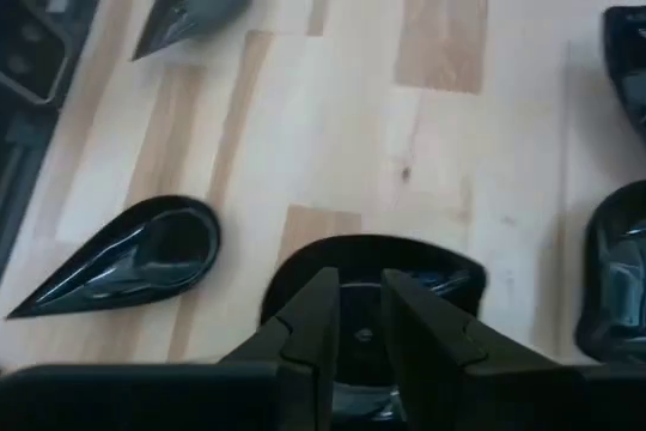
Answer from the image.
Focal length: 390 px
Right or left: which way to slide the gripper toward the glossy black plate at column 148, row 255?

left

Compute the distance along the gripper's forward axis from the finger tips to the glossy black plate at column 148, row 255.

7.1 cm

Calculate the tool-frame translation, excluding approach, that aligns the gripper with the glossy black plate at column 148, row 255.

left: 9.4 cm and down: 2.6 cm

